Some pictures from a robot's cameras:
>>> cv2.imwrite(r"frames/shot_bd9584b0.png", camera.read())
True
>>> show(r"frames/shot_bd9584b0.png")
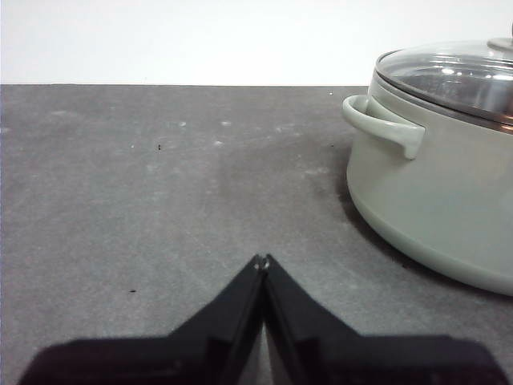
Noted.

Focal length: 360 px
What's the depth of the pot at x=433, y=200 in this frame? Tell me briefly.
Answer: 0.257 m.
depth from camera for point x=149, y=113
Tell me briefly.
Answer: Approximately 0.578 m.
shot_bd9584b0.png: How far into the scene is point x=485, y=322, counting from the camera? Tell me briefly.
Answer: Estimated at 0.264 m.
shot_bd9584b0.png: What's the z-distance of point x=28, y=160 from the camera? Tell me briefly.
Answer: Roughly 0.425 m.
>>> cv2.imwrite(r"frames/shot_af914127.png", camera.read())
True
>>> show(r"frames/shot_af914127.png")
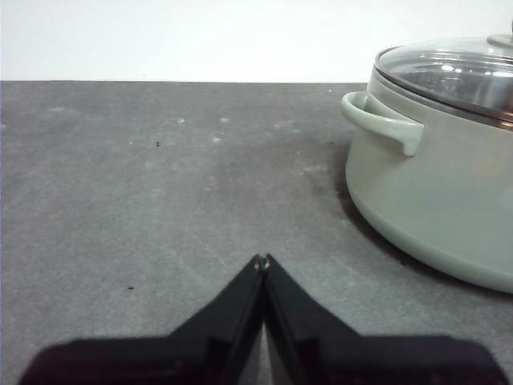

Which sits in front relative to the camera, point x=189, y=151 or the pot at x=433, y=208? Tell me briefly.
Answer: Looks like the pot at x=433, y=208.
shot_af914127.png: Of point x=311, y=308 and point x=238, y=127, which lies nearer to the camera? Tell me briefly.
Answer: Point x=311, y=308 is closer to the camera.
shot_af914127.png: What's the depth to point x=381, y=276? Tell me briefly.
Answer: The camera is 0.296 m from point x=381, y=276.
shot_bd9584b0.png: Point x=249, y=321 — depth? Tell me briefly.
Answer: Looks like 0.097 m.
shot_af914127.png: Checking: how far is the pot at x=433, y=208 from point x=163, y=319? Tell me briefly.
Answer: Around 0.203 m, point to point.
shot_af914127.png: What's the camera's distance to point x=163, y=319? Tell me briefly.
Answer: Close to 0.250 m.
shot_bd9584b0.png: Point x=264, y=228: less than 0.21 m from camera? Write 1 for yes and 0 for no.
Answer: 0
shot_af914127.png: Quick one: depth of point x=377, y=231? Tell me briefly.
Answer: I'd estimate 0.317 m.
